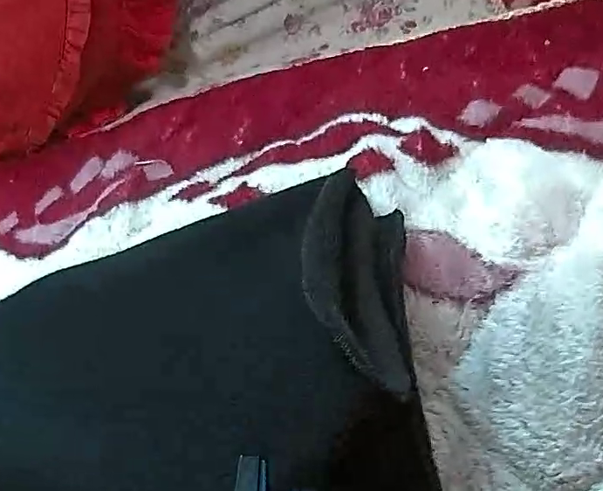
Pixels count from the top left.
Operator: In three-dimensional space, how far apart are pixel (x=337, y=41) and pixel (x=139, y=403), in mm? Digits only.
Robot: 379
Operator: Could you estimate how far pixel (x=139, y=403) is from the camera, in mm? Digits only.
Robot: 150
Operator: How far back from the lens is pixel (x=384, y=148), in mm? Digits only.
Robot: 223
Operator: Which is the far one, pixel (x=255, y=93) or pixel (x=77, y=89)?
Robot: pixel (x=77, y=89)
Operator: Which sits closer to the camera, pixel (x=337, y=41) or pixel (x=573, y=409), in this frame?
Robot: pixel (x=573, y=409)
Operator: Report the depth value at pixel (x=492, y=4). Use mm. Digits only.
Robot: 393
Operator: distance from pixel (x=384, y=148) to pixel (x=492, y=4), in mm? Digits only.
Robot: 264
